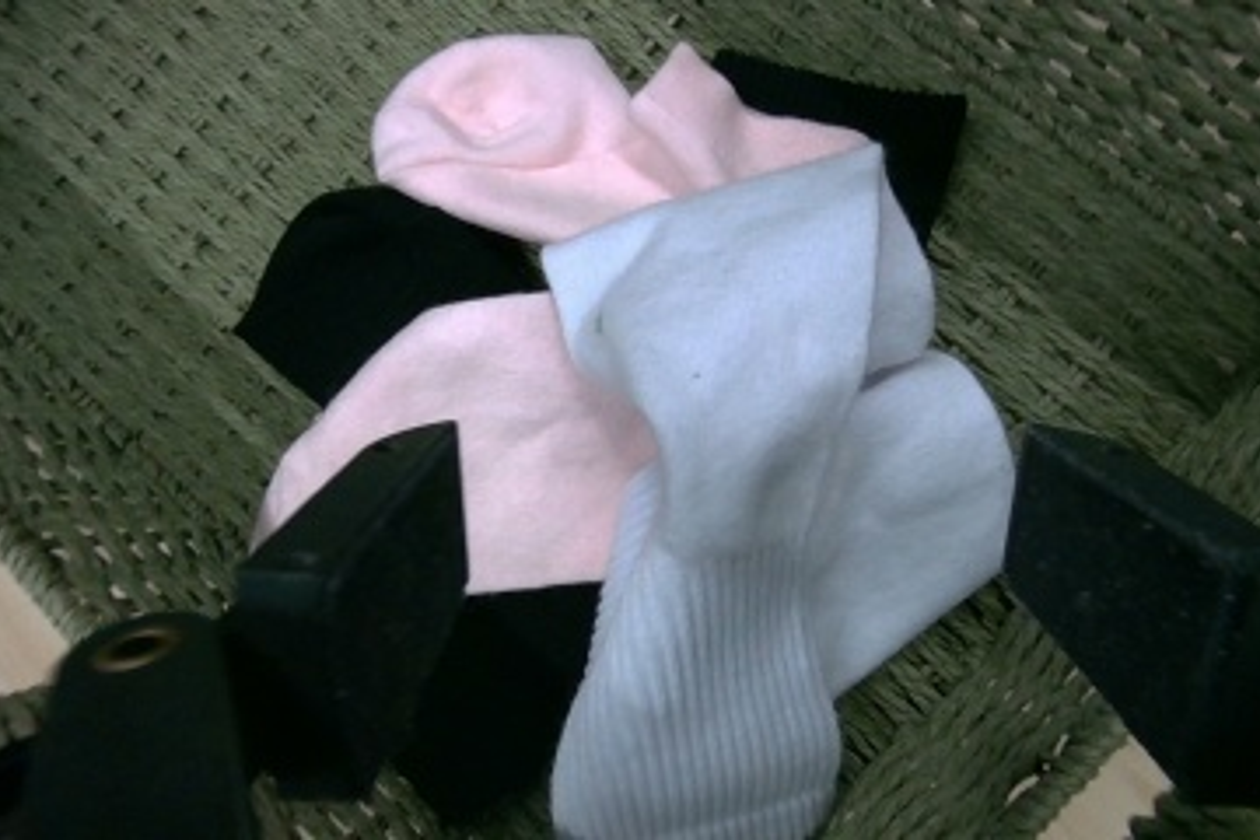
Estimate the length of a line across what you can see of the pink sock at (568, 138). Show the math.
Actual span: about 13.9 cm
Opposite edges: (376, 138), (862, 138)
Span in pixels = 862 - 376 = 486 px
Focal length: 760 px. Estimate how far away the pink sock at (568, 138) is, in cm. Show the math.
Distance = focal length * actual span / span in pixels = 760 * 13.9 / 486 = 21.7 cm
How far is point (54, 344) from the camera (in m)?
0.24
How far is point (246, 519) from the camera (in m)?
0.23
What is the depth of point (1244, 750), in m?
0.07
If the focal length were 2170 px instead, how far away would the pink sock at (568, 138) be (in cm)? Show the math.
Distance = focal length * actual span / span in pixels = 2170 * 13.9 / 486 = 62.1 cm
